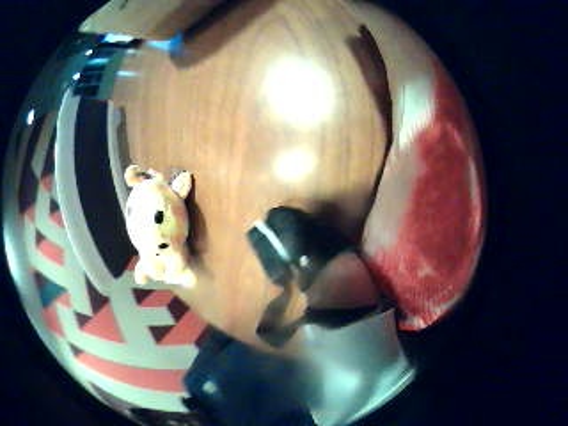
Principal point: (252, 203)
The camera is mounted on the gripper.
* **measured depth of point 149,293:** 45.1 inches
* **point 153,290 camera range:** 47.4 inches
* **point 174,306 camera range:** 42.8 inches
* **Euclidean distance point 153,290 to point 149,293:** 2.5 inches
